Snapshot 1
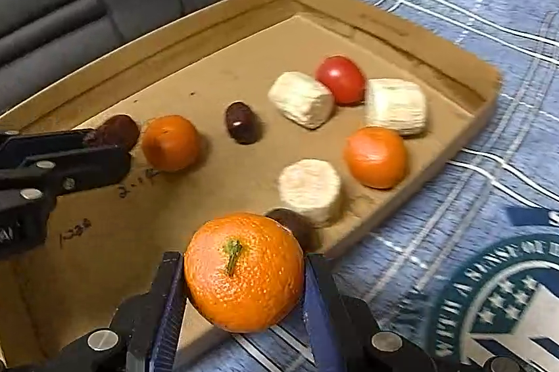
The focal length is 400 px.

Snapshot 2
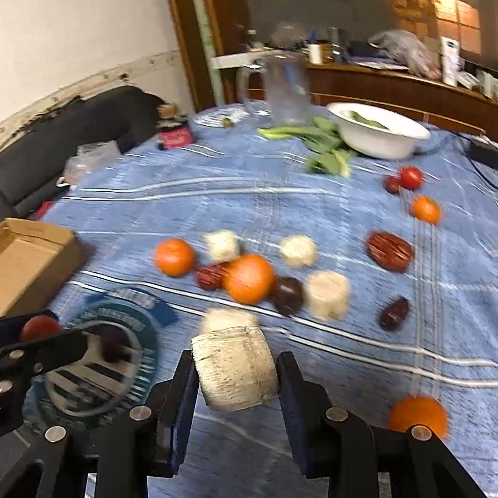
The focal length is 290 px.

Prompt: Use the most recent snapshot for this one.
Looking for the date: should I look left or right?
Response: right

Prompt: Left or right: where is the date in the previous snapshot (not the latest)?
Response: left

